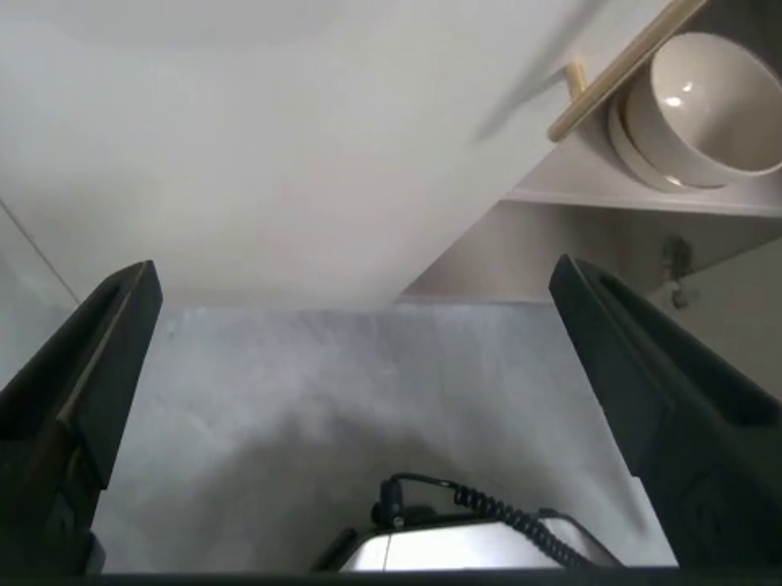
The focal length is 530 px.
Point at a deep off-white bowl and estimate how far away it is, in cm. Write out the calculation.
Location: (709, 108)
Opposite edges: (671, 174), (758, 58)
Apparent size = √((758 − 671)² + (174 − 58)²) = 145 px
True size ≈ 14.1 cm
Depth = focal length × true size / apparent size = 530 × 14.1 / 145 = 51.5 cm
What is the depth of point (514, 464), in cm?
83.6
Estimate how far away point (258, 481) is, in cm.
75.6
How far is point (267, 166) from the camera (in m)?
0.35
